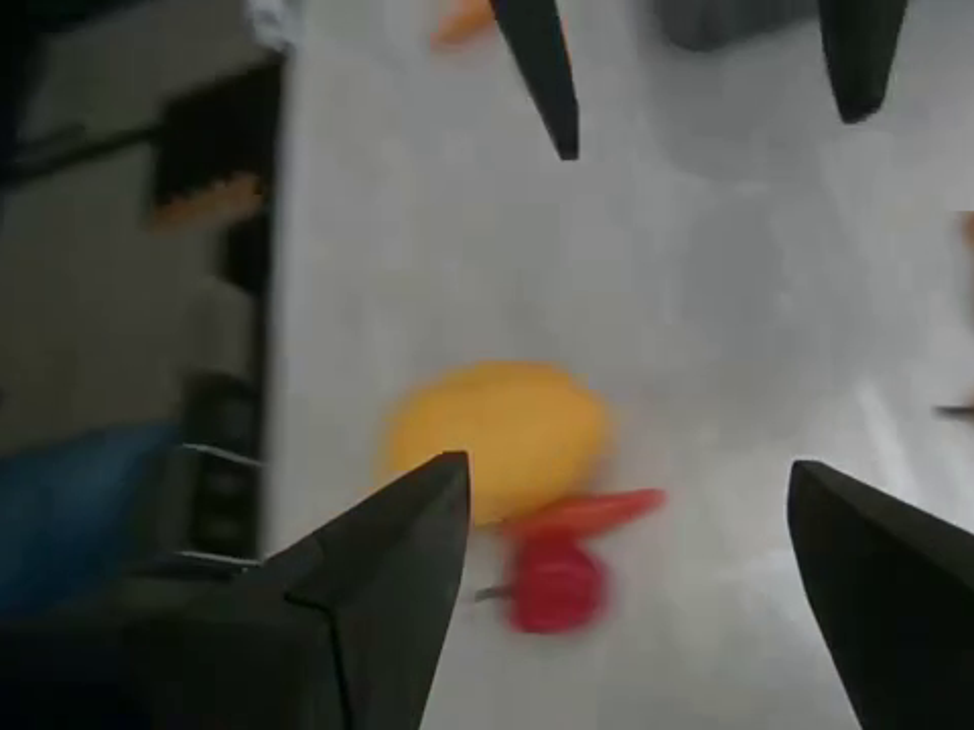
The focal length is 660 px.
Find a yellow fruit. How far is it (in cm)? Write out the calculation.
Pixel: (512, 412)
Opposite edges: (413, 391), (586, 483)
Size in the image = √((586 - 413)² + (483 - 391)²) = 196 px
Real size ≈ 6.7 cm
Distance from the camera = focal length × real size / size in the image = 660 × 6.7 / 196 = 22.6 cm
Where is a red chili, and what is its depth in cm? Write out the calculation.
Pixel: (583, 516)
Opposite edges: (503, 525), (656, 508)
Size in the image = √((656 - 503)² + (525 - 508)²) = 154 px
Real size ≈ 5.5 cm
Distance from the camera = focal length × real size / size in the image = 660 × 5.5 / 154 = 23.6 cm
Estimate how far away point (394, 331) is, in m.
0.298
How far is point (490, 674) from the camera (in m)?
0.230
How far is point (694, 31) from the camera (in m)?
0.310
